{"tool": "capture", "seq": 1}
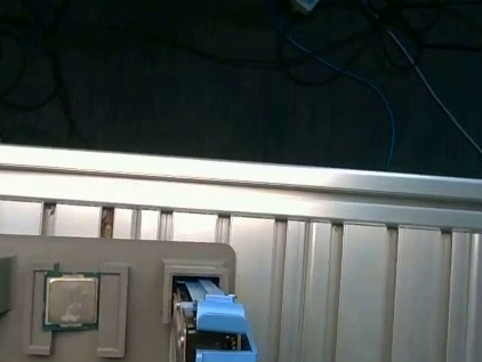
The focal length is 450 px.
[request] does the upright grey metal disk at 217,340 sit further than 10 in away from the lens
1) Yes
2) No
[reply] 2)
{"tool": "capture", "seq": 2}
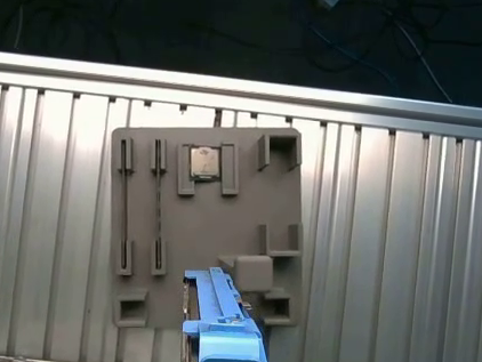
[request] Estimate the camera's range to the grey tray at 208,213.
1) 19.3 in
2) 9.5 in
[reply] 1)
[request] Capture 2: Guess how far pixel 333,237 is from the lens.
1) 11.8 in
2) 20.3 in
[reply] 2)
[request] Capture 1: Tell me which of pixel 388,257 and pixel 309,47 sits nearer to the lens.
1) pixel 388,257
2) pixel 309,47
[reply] 1)
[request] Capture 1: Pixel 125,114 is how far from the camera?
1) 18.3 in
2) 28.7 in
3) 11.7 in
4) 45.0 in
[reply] 4)
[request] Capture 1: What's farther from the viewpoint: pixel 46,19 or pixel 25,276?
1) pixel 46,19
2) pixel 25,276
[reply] 1)
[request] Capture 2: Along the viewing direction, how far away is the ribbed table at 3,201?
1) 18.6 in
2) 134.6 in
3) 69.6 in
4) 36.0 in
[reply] 1)
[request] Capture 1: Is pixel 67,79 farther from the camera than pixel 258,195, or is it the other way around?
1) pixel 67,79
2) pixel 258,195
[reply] 1)
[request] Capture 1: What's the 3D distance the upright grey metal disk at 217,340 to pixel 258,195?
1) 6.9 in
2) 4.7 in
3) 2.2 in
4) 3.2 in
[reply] 1)
